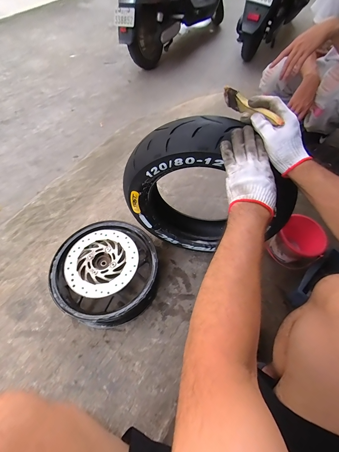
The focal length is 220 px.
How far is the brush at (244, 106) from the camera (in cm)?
44.3
